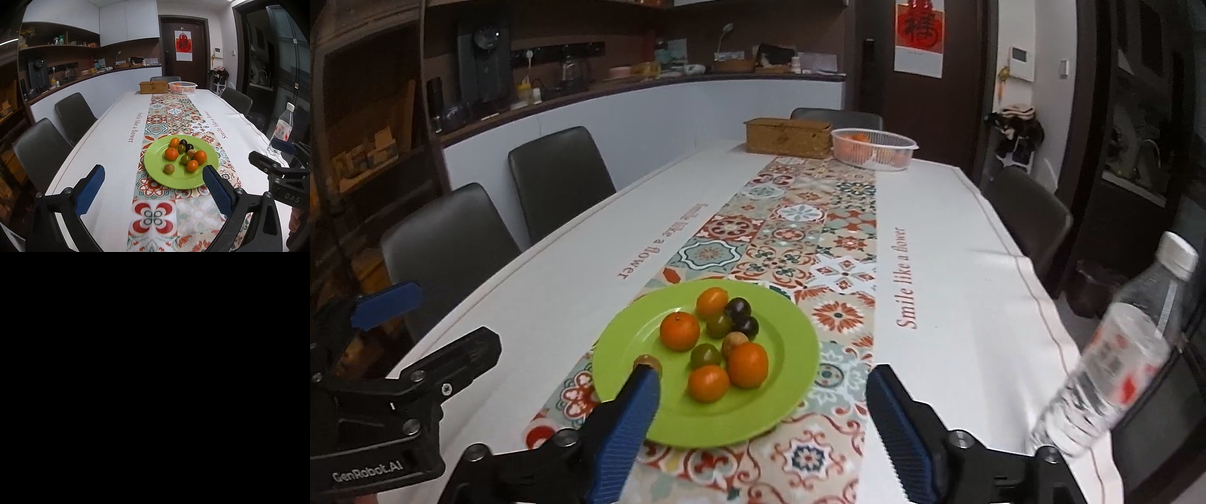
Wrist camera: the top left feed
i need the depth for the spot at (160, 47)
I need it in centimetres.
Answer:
It's about 175.1 centimetres away.
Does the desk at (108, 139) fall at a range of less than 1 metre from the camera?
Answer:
yes
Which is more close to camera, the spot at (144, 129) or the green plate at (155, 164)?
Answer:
It's the green plate at (155, 164).
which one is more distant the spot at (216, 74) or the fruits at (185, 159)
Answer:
That's the spot at (216, 74).
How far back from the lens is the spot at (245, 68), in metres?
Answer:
Maybe 1.270 metres.
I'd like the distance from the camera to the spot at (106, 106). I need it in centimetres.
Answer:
I'd estimate 167.2 centimetres.
